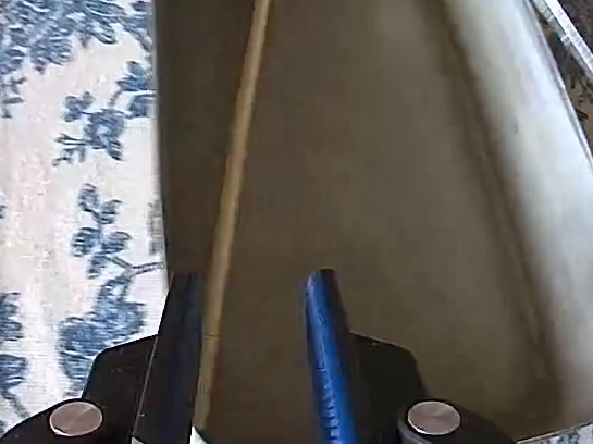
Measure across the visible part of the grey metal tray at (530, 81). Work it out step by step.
Real span ≈ 13.2 cm
Opposite edges: (157, 181), (570, 103)
Span in the image = sqrt((570 - 157)^2 + (181 - 103)^2) = 420 px
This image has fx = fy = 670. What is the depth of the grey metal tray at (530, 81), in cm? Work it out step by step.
Depth = focal length * real span / span in the image = 670 * 13.2 / 420 = 21.1 cm
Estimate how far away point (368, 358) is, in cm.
9.7
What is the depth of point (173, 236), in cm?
20.5
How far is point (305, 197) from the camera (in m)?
0.218
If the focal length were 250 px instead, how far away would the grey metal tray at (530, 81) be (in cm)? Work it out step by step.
Depth = focal length * real span / span in the image = 250 * 13.2 / 420 = 7.9 cm
